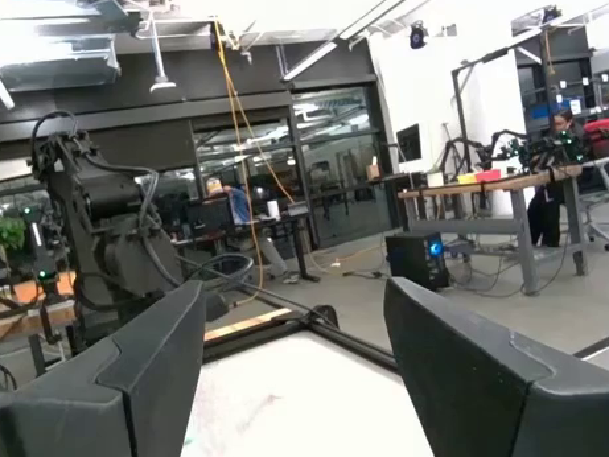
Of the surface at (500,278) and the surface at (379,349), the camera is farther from the surface at (500,278).
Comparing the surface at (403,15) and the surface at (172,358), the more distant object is the surface at (403,15).
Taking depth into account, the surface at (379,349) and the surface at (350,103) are 5.49 metres apart.
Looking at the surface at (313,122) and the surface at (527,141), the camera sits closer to the surface at (527,141).
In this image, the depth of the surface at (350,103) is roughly 5.83 metres.
